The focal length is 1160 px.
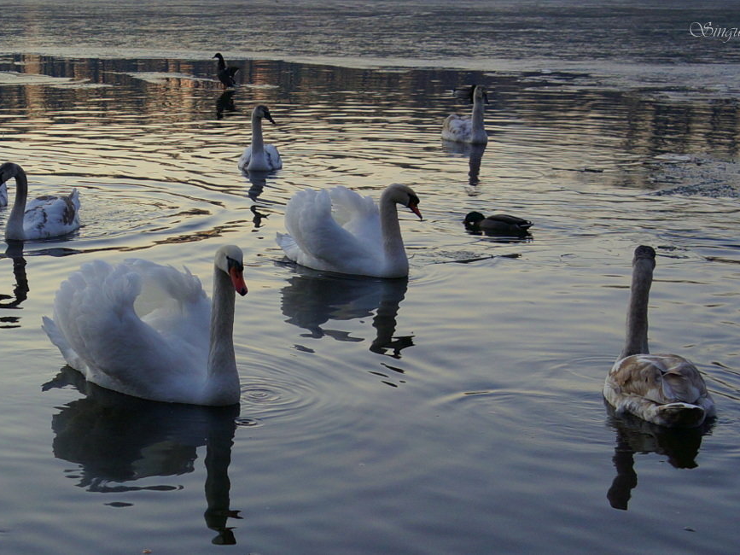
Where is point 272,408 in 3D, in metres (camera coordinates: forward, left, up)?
(7.79, 0.66, -0.88)

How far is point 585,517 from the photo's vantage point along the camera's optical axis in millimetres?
6215

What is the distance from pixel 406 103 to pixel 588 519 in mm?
21850

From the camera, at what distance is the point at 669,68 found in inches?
1400

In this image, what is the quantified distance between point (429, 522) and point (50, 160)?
44.3ft

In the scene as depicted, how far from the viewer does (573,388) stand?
8.18 metres

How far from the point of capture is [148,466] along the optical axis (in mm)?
6870

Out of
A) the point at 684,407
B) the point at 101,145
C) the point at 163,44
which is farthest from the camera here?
the point at 163,44

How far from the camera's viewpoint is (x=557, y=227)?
13.6 meters

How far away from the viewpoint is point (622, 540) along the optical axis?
5955 mm

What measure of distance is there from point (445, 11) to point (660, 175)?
5843 cm

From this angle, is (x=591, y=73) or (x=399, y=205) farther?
(x=591, y=73)

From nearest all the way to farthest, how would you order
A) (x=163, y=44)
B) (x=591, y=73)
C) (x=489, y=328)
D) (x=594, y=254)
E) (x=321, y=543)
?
(x=321, y=543) < (x=489, y=328) < (x=594, y=254) < (x=591, y=73) < (x=163, y=44)

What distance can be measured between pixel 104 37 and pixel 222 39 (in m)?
4.58

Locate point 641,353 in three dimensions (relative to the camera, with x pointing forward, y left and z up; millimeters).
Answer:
(8043, -1884, -530)

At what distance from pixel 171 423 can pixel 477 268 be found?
4958 mm

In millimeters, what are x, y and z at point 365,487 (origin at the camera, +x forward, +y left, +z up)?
(6488, 24, -1181)

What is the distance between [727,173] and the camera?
670 inches

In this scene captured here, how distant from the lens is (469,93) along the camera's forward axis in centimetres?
2598

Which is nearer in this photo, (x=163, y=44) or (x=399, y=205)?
(x=399, y=205)

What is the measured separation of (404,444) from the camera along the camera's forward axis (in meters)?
7.14

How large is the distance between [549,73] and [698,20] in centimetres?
3520

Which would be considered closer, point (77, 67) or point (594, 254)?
point (594, 254)
